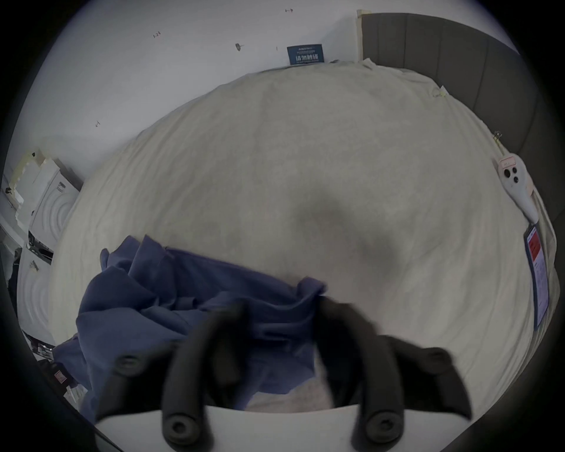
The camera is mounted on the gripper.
In camera coordinates, the point at x=369, y=159 has a depth of 15 cm.
The depth of the point at x=180, y=106 is 62 cm.
As the crow flies, the point at x=348, y=284 to the point at x=180, y=106 is 103 cm.
For the point at x=348, y=284 versus the point at x=319, y=102, closer to the camera is the point at x=348, y=284.
The camera's distance to the point at x=263, y=187 comes out to 16 cm.
The z-distance from the camera to the point at x=416, y=174 is 13 cm.
